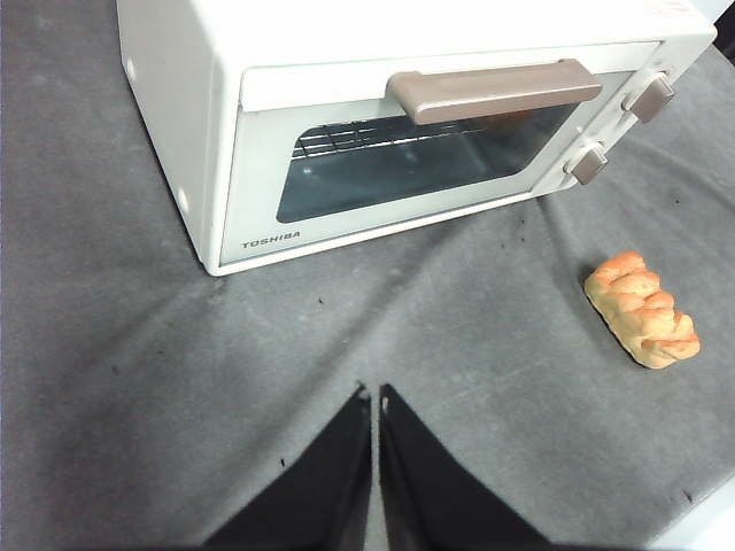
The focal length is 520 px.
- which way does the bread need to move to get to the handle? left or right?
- left
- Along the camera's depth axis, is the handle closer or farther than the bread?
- closer
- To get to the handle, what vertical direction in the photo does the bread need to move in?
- up
